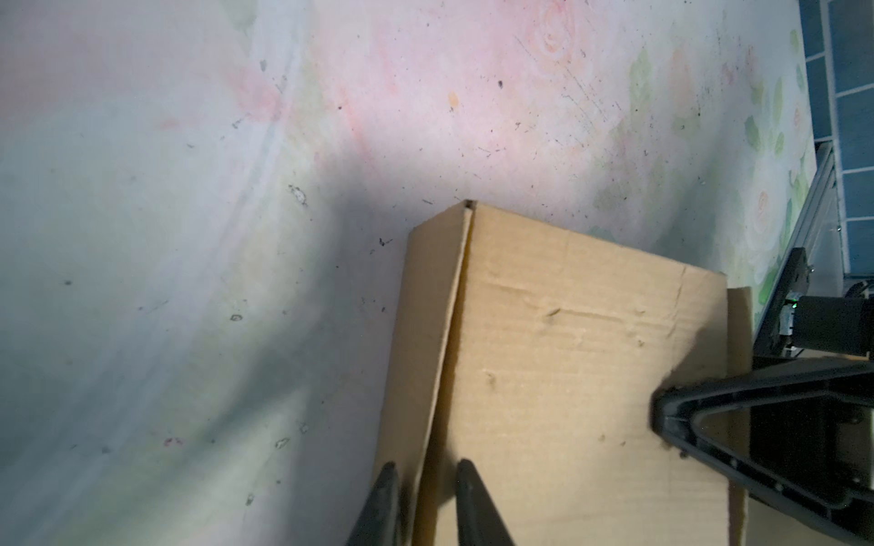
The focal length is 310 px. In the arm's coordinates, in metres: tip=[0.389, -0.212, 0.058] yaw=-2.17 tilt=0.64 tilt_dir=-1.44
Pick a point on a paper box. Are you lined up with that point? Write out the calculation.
Paper box: pixel (567, 378)
Where the gripper would land if lowered straight down: (422, 476)
Error right in the picture ≈ 0.059 m
Error up in the picture ≈ 0.021 m
Picture right, in the arm's axes = (cos(yaw), sin(yaw)) = (cos(-2.17), sin(-2.17)) = (-0.564, -0.826)
Picture up, in the arm's axes = (-sin(yaw), cos(yaw)) = (0.826, -0.564)
Move = error right · picture right + error up · picture up = 0.059 · (-0.564, -0.826) + 0.021 · (0.826, -0.564) = (-0.016, -0.061) m
Goal = tip + move = (0.389, -0.212) + (-0.016, -0.061) = (0.373, -0.273) m
Distance to move = √((-0.016)² + (-0.061)²) = 0.063 m
Lined up (within 0.02 m)? 0.063 ≥ 0.02, so no
